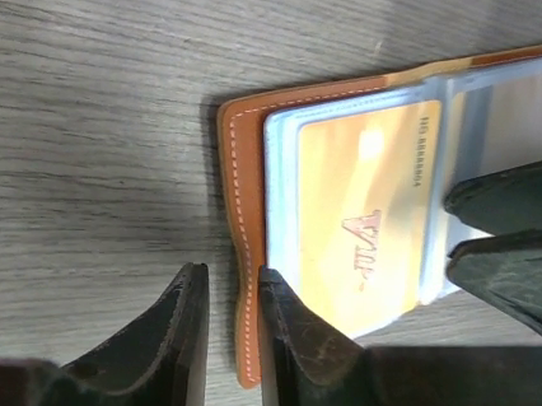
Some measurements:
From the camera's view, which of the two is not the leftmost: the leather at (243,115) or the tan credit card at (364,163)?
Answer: the tan credit card
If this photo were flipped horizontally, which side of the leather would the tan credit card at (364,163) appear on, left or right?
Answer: left
